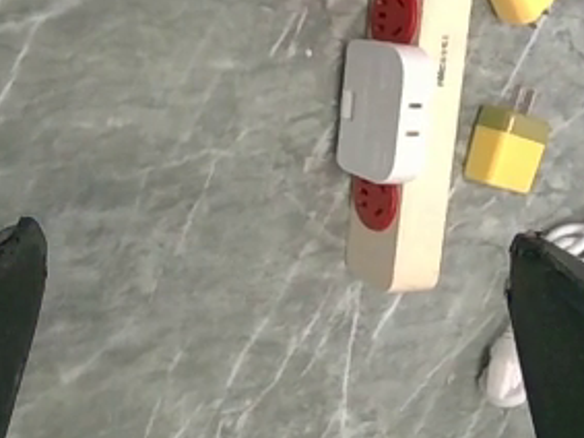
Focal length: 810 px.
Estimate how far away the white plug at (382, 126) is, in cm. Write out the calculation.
True span ≈ 6.4 cm
Edges: (375, 180), (394, 43)
Span in pixels = sqrt((394 - 375)^2 + (180 - 43)^2) = 138 px
Distance = focal length * true span / span in pixels = 810 * 6.4 / 138 = 37.6 cm
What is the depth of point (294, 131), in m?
0.402
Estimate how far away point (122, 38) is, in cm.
33.8
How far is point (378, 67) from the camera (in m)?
0.373
